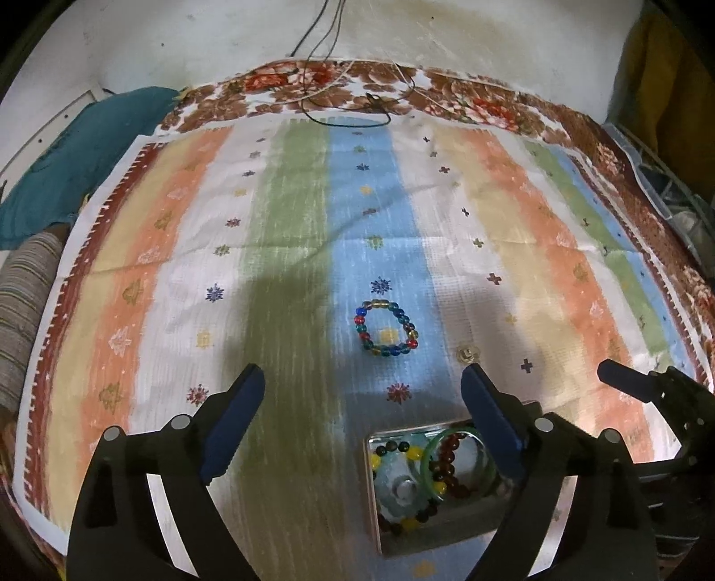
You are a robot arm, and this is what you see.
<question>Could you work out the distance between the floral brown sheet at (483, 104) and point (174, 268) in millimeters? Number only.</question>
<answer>867</answer>
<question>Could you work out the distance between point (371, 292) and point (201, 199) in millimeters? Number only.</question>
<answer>308</answer>
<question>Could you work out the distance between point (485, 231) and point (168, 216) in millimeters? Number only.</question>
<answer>476</answer>
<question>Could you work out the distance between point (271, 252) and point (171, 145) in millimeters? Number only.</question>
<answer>482</answer>
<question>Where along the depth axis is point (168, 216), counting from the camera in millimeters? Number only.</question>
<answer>337</answer>
